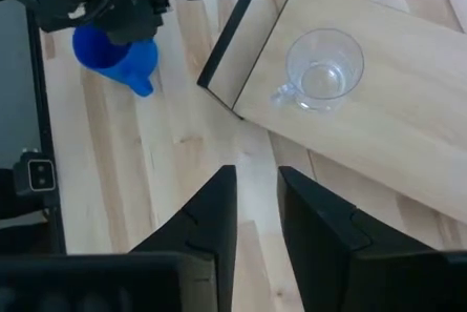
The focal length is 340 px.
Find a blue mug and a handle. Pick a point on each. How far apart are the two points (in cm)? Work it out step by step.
Blue mug: pixel (125, 63), depth ≈ 41.3 cm
Handle: pixel (283, 96), depth ≈ 41.7 cm
Difference in the image plane ≈ 19.6 cm
Depth difference = 41.7 − 41.3 = 0.4 cm
Straight-line distance = √(difference in the image plane² + depth difference²) = √(19.6² + 0.4²) = 19.6 cm
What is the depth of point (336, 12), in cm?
41.9
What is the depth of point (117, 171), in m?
0.485
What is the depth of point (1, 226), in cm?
98.3
